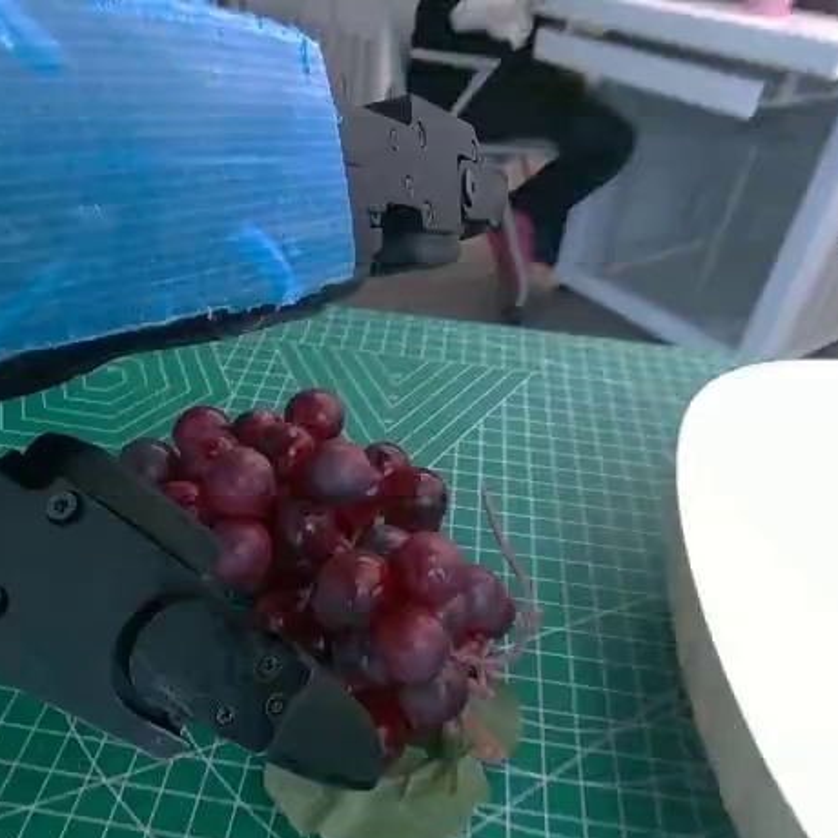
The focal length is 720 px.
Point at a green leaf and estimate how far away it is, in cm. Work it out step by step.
Position in the image: (419, 809)
Opposite edges: (284, 812), (477, 803)
Apparent span = √((477 - 284)² + (812 - 803)²) = 193 px
Actual span ≈ 4.8 cm
Distance = focal length · actual span / apparent span = 720 · 4.8 / 193 = 17.9 cm
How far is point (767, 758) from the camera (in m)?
0.145
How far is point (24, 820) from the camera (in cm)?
17.1
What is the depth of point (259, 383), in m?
0.327
